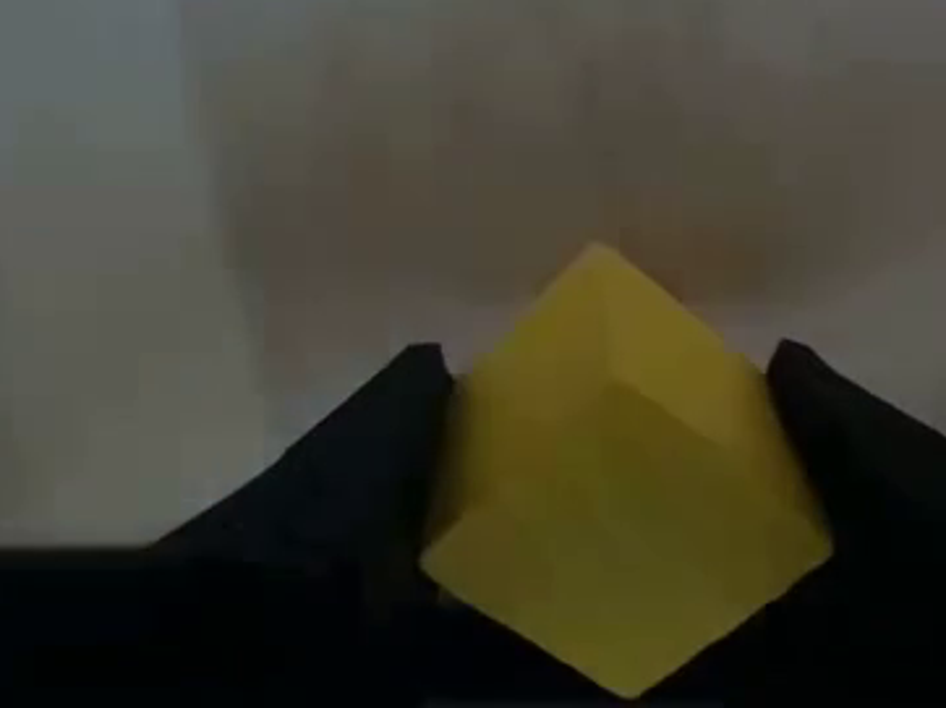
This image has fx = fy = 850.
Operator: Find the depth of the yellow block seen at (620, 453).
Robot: approximately 79mm
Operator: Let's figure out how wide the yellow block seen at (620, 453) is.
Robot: approximately 40mm
